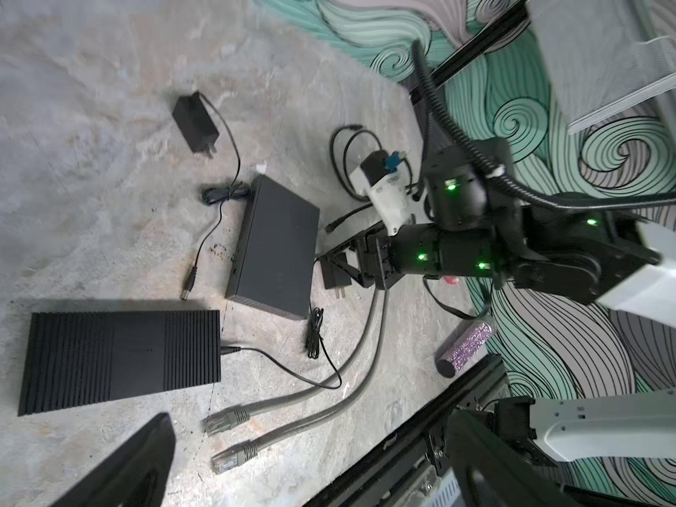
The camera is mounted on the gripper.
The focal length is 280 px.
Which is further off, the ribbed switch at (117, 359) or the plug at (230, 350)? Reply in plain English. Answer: Of the pair the ribbed switch at (117, 359) and the plug at (230, 350), the one farther out is the plug.
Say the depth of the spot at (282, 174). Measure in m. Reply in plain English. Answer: The spot at (282, 174) lies at roughly 0.428 m from the camera.
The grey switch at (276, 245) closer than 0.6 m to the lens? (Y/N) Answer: Y
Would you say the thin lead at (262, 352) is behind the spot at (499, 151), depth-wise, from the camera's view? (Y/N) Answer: Y
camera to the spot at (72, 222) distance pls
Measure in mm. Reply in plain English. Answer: The depth of the spot at (72, 222) is 234 mm.
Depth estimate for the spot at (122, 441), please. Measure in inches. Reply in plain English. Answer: Seen from the camera, the spot at (122, 441) lies at a depth of 8.6 in.
